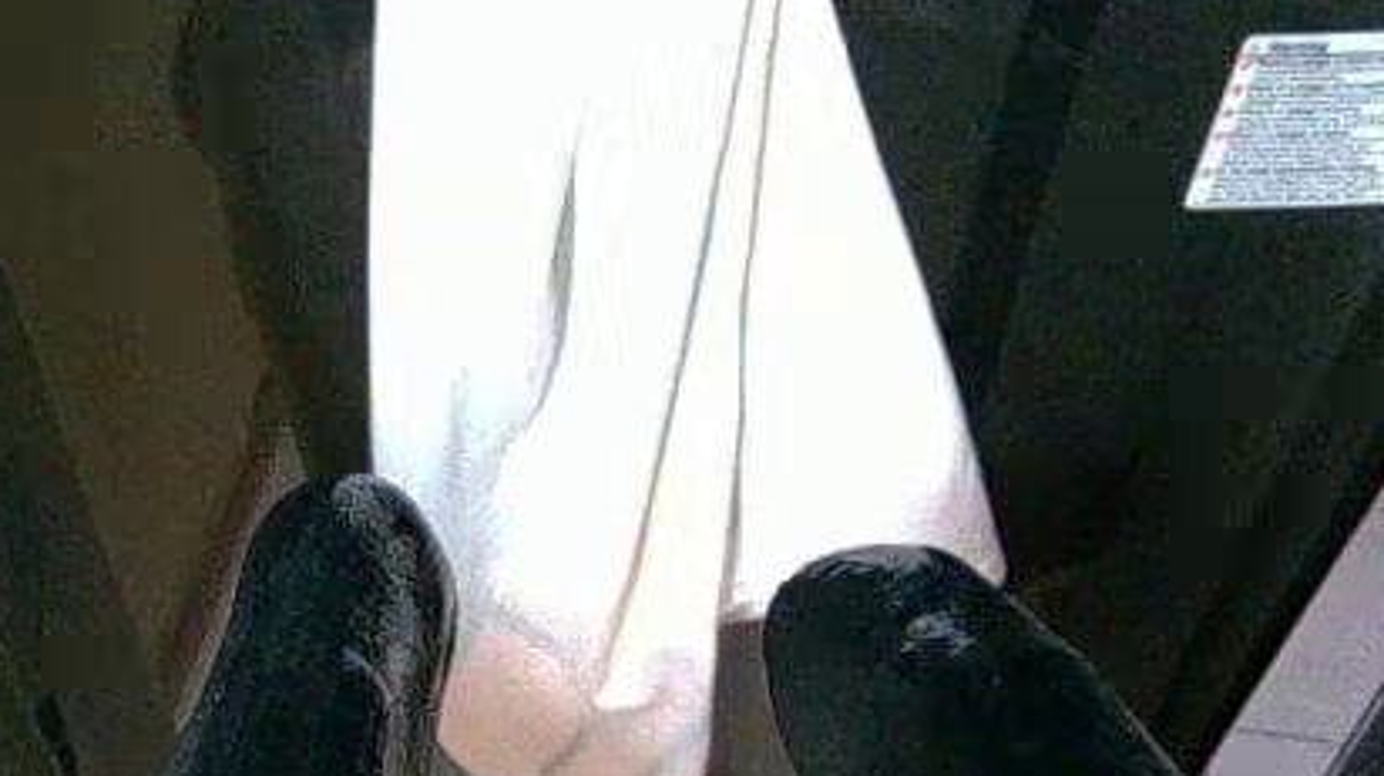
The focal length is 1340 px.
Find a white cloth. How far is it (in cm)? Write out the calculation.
Pixel: (663, 374)
Opposite edges: (370, 319), (893, 195)
Apparent span = sqrt((893 - 370)**2 + (319 - 195)**2) = 537 px
Real span ~ 13.9 cm
Depth = focal length * real span / apparent span = 1340 * 13.9 / 537 = 34.7 cm
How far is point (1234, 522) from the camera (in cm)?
41.4
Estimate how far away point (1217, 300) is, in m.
0.355
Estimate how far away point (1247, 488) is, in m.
0.403
